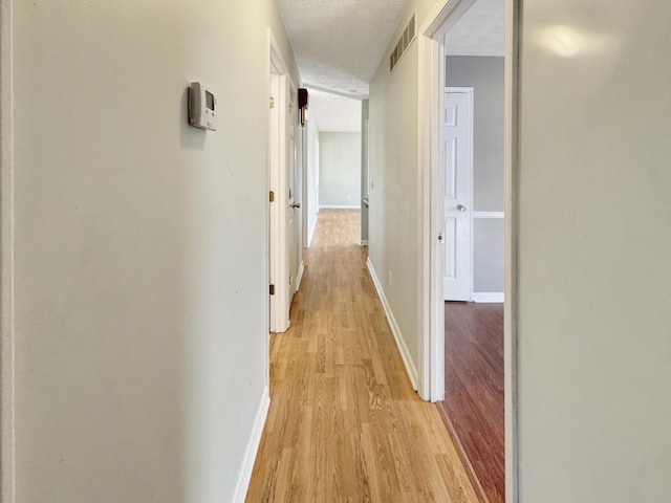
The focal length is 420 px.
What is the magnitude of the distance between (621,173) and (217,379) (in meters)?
1.13

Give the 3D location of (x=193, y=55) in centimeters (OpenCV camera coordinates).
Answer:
(-34, -48, 103)

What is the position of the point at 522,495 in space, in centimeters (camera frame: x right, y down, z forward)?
(51, 66, 115)

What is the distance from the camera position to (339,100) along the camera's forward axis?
6898mm

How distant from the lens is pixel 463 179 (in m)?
4.24

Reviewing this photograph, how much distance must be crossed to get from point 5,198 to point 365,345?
9.33 feet

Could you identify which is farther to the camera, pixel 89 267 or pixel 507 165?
pixel 507 165

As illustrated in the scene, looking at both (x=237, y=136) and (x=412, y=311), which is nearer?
(x=237, y=136)

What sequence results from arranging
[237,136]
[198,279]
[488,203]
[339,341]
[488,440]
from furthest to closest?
[488,203] > [339,341] > [488,440] > [237,136] > [198,279]

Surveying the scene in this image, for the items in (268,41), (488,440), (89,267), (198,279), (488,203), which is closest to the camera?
(89,267)

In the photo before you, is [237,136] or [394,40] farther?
[394,40]

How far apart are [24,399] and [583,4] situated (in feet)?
3.69

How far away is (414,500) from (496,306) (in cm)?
291

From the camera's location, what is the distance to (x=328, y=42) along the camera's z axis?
3.65 metres

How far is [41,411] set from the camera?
484 mm

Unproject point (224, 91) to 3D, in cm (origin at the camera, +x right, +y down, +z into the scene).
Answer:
(-36, -51, 136)

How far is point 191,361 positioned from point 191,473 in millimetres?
268

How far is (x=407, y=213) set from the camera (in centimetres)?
274

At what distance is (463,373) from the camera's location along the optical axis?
2.63 m

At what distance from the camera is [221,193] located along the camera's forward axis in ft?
4.37

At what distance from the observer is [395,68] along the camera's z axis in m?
3.16

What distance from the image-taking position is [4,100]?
0.42m

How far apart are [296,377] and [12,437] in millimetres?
2219
